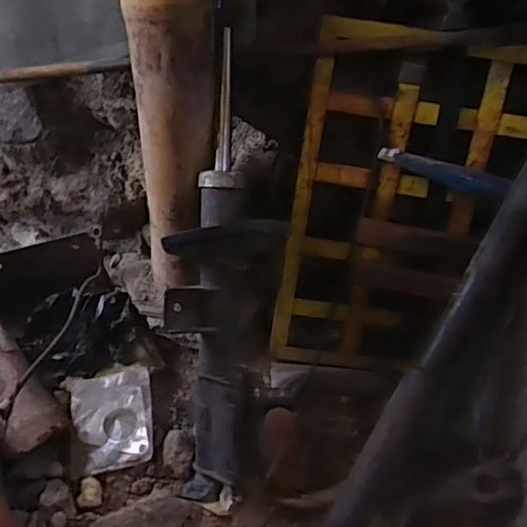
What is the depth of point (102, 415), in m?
0.77
